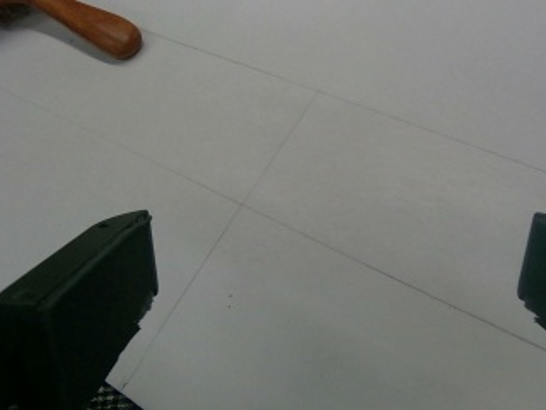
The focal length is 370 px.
From the viewpoint of this shot, is the hairbrush handle at pixel (86, 26) under 20 centimetres away? no
So how far away from us is the spot at pixel (52, 89) in this picture? A rough figure will do. Don't use digits. twenty-eight centimetres
the camera and the spot at pixel (104, 40) more than 14 centimetres apart? yes
Is it the case that the spot at pixel (406, 294) is closer to the camera than the spot at pixel (401, 21)? yes
Give an estimate of the distance between the spot at pixel (427, 23) and the hairbrush handle at pixel (86, 26). A rough figure will do. Don't use digits. twenty-four centimetres
Between the spot at pixel (79, 46) and the spot at pixel (427, 23), which is nearer the lens? the spot at pixel (427, 23)
Find the depth of the spot at pixel (251, 294). A rough figure will do. Don't use digits. nineteen centimetres
distance from the spot at pixel (79, 46) to the spot at pixel (52, 89)? A rough figure will do. Don't use digits. four centimetres
